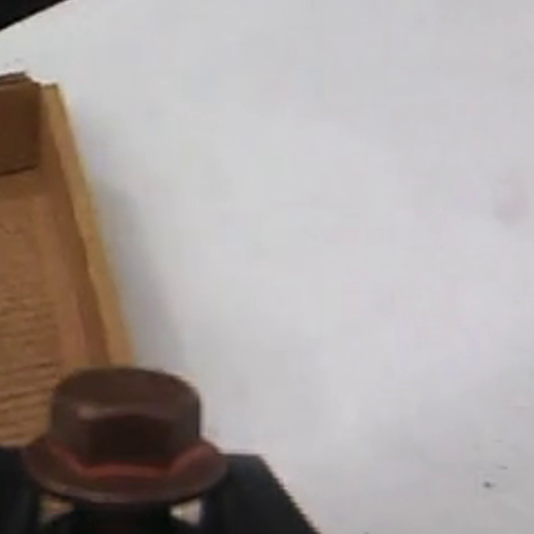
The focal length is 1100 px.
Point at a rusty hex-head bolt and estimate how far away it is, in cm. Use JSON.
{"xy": [121, 447], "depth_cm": 10.5}
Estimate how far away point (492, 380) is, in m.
0.323
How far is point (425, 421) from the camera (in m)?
0.317
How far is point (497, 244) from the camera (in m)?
0.349
